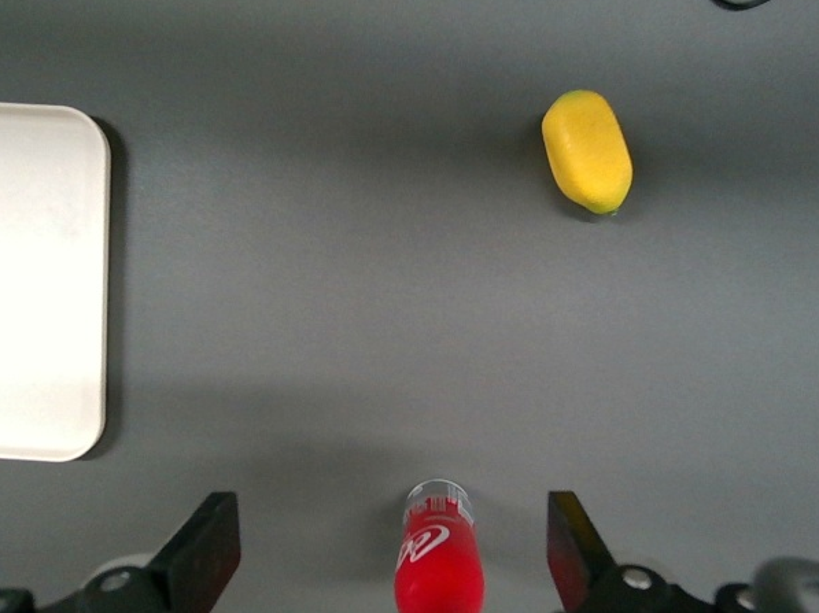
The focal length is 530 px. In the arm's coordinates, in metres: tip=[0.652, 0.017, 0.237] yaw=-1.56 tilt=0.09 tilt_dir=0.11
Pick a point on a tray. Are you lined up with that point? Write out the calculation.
Tray: pixel (36, 279)
Where the gripper would land: (413, 377)
Offset right in the image: about -0.288 m
Offset up in the image: about 0.080 m
Image right, in the arm's axes = (cos(yaw), sin(yaw)) = (cos(-1.56), sin(-1.56)) = (0.011, -1.000)
Image up, in the arm's axes = (-sin(yaw), cos(yaw)) = (1.000, 0.011)
Move = offset right * image right + offset up * image up = -0.288 * (0.011, -1.000) + 0.080 * (1.000, 0.011) = (0.077, 0.289) m
New position = tip + move = (0.652, 0.017) + (0.077, 0.289) = (0.729, 0.306) m
Distance to move = sqrt(0.077^2 + 0.289^2) = 0.299 m
Lined up (within 0.02 m)? 0.299 >= 0.02, so no
